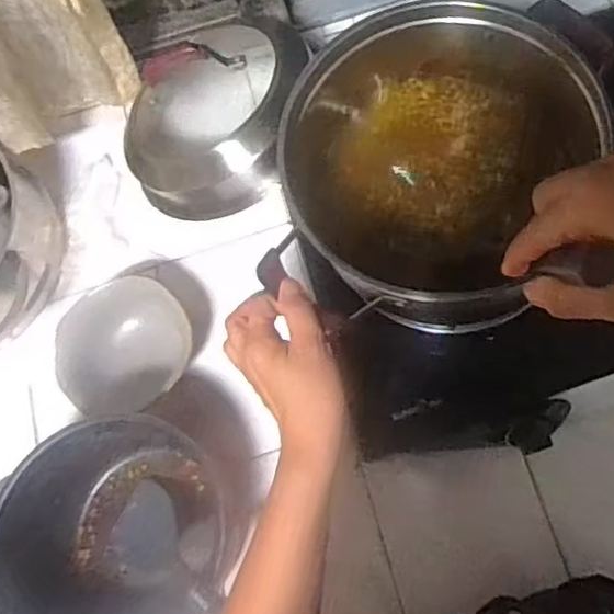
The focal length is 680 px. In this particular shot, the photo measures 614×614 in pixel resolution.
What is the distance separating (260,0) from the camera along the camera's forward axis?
2.436 ft

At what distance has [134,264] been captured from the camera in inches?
30.17

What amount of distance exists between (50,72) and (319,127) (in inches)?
11.96

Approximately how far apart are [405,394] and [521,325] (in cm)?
12.9

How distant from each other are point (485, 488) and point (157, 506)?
0.31 m

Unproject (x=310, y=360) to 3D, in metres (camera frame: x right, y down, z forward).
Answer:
(0.005, 0.034, 0.477)

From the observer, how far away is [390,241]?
59.5 centimetres

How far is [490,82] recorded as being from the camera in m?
0.59

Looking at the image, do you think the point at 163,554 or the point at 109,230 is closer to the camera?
the point at 163,554

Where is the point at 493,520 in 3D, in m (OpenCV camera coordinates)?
(0.175, 0.194, 0.638)

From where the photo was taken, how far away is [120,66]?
0.73 metres

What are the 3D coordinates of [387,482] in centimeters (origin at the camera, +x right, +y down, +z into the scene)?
(8.0, 16.2, 66.1)

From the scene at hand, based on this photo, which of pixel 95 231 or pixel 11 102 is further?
pixel 95 231

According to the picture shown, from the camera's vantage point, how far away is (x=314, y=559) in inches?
18.65

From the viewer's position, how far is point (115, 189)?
79.0cm

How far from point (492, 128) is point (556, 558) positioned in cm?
39.3

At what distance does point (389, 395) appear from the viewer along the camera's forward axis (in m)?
0.66

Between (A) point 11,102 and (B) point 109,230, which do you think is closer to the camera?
(A) point 11,102

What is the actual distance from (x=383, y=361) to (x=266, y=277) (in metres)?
0.19

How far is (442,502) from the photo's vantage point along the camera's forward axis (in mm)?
649

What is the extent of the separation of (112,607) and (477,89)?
22.77 inches
